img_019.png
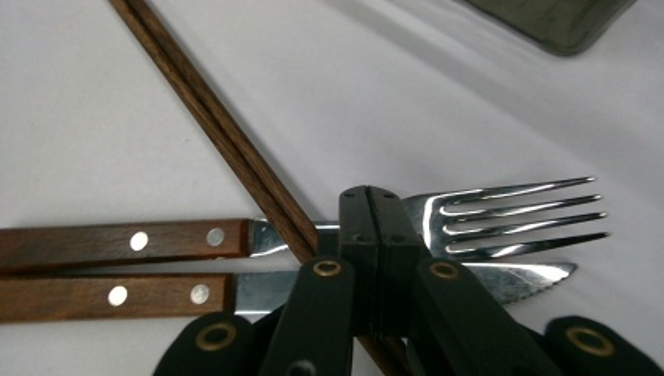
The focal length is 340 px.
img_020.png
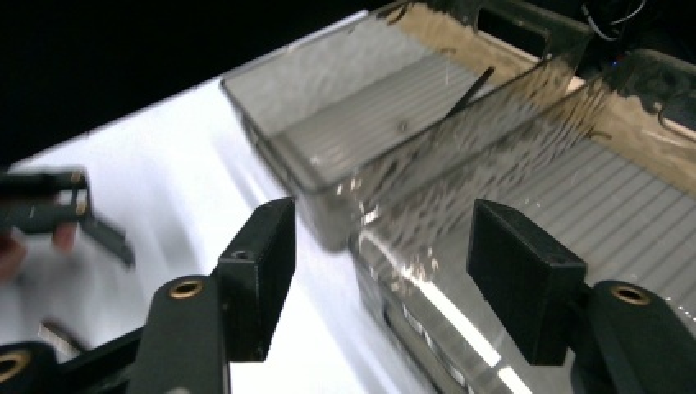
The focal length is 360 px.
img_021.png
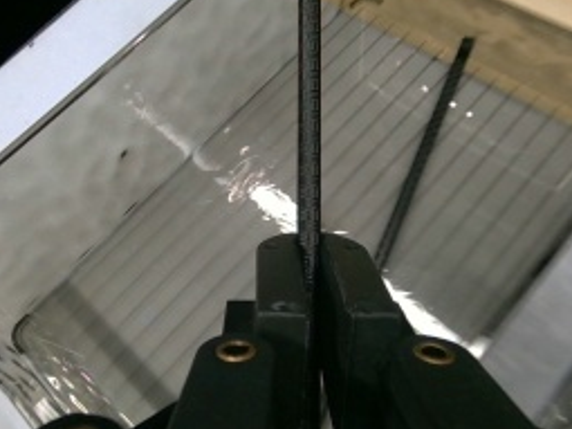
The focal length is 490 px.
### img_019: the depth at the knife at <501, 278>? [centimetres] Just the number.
10.4

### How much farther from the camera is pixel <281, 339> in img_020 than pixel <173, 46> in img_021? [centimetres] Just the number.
3.8

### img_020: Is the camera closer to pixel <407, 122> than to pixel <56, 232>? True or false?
False.

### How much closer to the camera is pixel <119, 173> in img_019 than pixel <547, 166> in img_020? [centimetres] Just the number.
16.1

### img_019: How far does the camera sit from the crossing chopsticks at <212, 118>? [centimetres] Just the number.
13.3

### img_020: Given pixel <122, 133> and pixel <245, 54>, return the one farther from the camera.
pixel <245, 54>

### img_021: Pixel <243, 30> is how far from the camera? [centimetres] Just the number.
22.3

